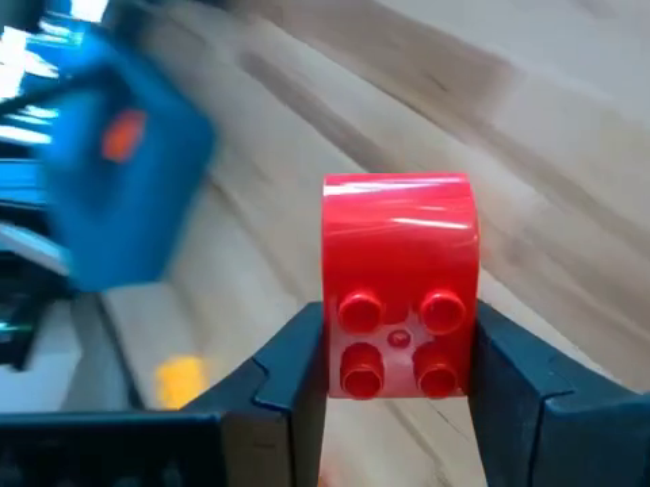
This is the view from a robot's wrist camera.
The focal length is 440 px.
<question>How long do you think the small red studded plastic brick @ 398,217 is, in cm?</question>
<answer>4.8 cm</answer>
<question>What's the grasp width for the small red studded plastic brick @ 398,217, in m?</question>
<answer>0.030 m</answer>
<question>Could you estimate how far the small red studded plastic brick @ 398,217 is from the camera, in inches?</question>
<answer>3.4 in</answer>
